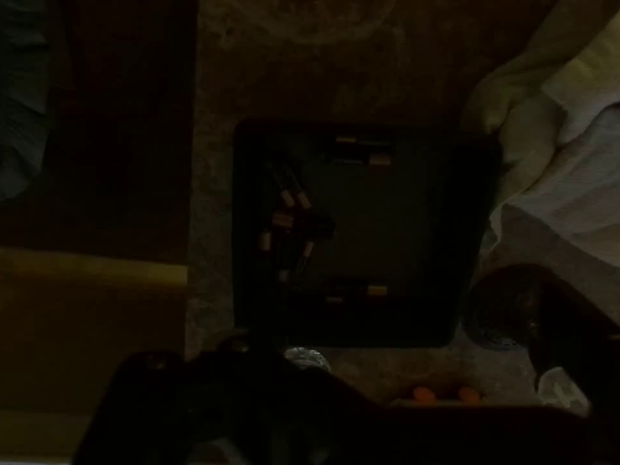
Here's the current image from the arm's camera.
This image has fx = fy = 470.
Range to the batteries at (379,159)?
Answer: Estimated at 33.4 centimeters.
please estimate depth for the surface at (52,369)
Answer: 69.7 centimeters, roughly.
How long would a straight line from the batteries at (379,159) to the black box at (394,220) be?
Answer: It's about 5.6 centimeters.
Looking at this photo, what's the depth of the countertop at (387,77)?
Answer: I'd say 32.5 centimeters.
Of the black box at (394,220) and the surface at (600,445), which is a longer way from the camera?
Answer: The more distant is the black box at (394,220).
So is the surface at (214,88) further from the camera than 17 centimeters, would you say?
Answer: yes
